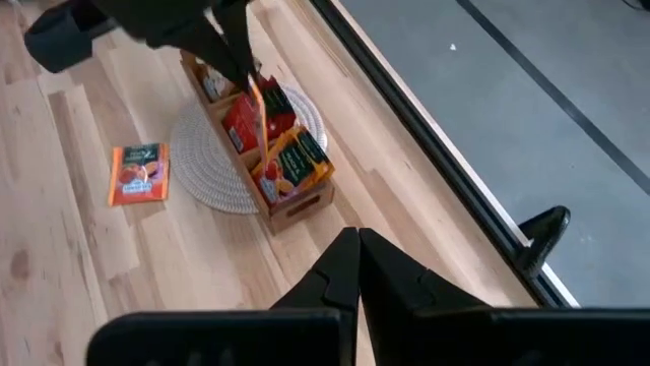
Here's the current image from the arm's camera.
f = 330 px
width across the orange tea sachet at (140, 162)	2.6 in
